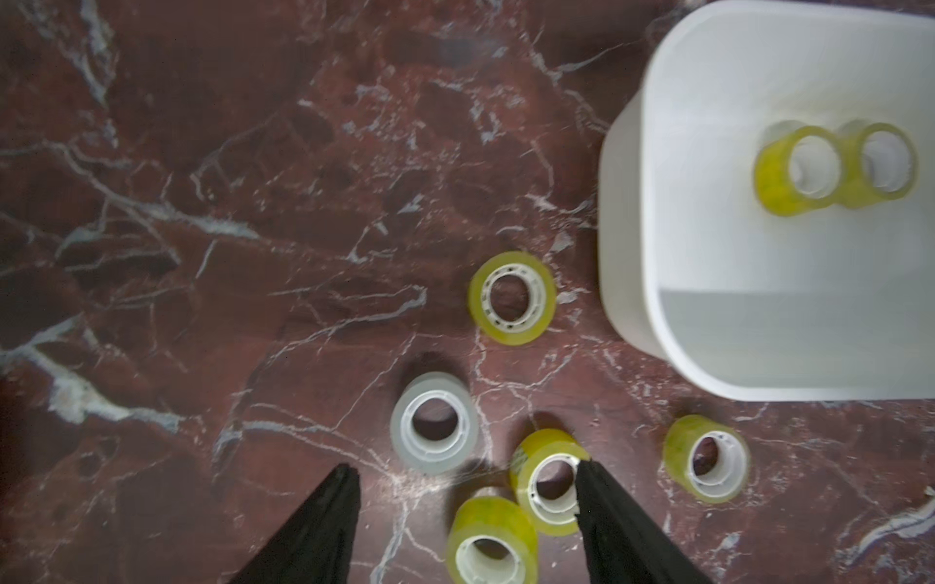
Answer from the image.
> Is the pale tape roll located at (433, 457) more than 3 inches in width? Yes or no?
no
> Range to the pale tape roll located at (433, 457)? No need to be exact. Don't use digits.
seven inches
